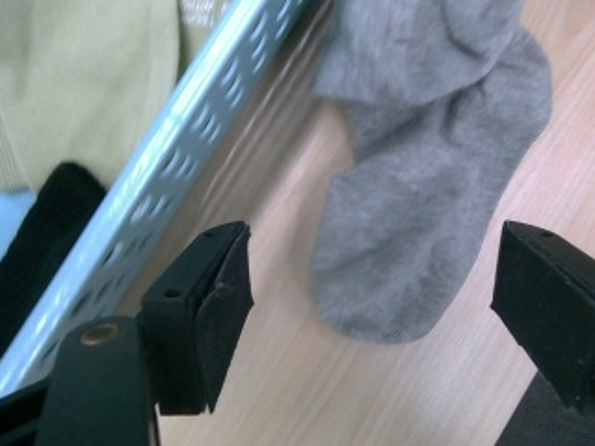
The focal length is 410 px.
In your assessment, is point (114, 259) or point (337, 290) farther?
point (337, 290)

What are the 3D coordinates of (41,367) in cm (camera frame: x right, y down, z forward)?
(-4.7, 2.6, 7.8)

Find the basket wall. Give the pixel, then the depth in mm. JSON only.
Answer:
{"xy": [170, 147], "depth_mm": 87}

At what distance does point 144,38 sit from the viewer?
0.140 metres

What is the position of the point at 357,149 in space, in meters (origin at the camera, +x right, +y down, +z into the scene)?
(0.026, -0.031, 0.170)

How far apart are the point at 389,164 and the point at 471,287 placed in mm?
68

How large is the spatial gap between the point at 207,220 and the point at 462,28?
116 mm

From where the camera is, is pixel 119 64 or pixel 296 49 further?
pixel 296 49

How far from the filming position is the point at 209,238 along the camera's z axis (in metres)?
0.094

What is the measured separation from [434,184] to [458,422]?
0.362 ft

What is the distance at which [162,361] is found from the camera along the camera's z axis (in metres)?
0.072

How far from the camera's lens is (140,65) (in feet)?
0.472

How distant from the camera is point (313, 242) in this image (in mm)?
171

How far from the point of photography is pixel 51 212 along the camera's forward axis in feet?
0.478

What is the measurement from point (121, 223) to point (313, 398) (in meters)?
0.123

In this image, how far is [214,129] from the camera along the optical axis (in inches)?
5.61

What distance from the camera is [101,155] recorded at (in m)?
0.155

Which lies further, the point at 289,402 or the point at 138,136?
the point at 289,402
